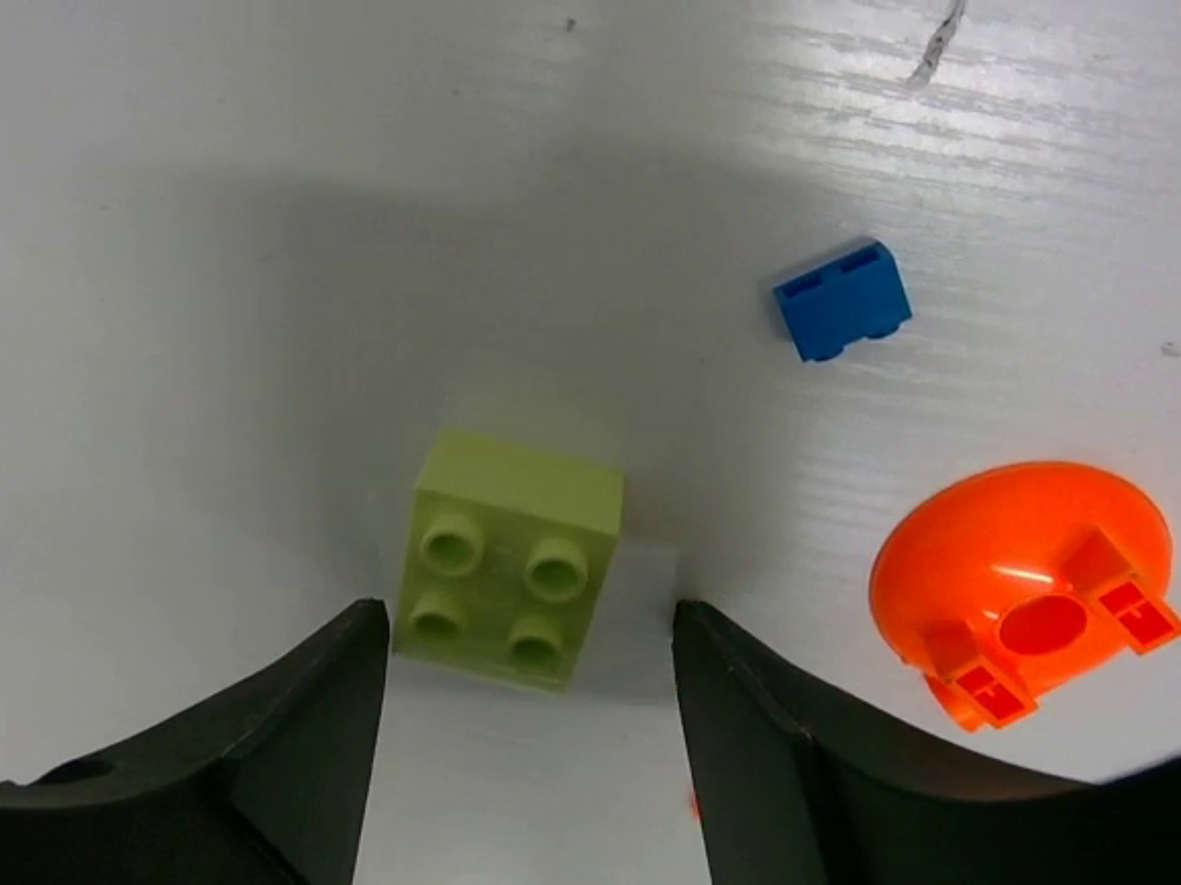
Q1. If you stood facing the lens, would the yellow-green lego @ [512, 541] be on your right compared to the small blue brick @ [847, 300]?
(A) no (B) yes
A1. B

Q2. If the small blue brick @ [847, 300] tows the yellow-green lego @ [512, 541] behind it, which way is the pair heading in the image, left or right?
(A) left (B) right
A2. B

Q3. Is the statement that the small blue brick @ [847, 300] outsizes the yellow-green lego @ [512, 541] in real life untrue?
(A) no (B) yes
A3. B

Q4. If a gripper is opened to exactly fit the small blue brick @ [847, 300] and then used on the yellow-green lego @ [512, 541], would the opening be too wide or too narrow?
(A) too narrow (B) too wide
A4. A

Q5. If this photo were flipped upside down, would the small blue brick @ [847, 300] appear above the yellow-green lego @ [512, 541]?
(A) no (B) yes
A5. A

Q6. If the photo were flipped upside down, which of the yellow-green lego @ [512, 541] or the small blue brick @ [847, 300] would end up nearer the top edge?
(A) the yellow-green lego (B) the small blue brick
A6. A

